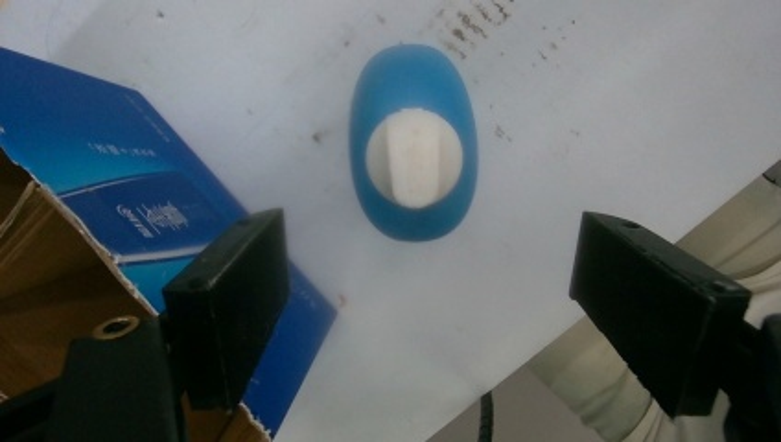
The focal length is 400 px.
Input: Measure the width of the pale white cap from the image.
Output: 3.1 cm
